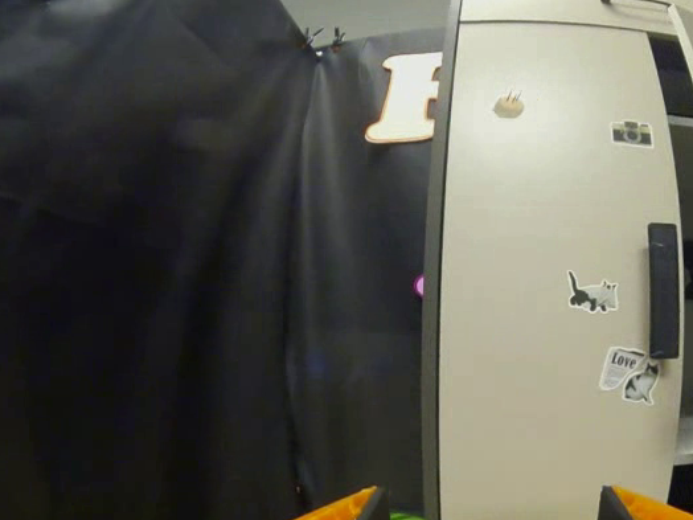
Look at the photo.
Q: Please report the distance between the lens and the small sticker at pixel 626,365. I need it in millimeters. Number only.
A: 324
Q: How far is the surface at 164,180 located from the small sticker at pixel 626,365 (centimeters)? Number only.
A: 66.6
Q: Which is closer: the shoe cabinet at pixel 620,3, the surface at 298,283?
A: shoe cabinet at pixel 620,3
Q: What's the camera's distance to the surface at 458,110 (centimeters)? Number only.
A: 44.6
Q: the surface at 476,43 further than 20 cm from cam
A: yes
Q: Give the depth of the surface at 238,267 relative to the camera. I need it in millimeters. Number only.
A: 804
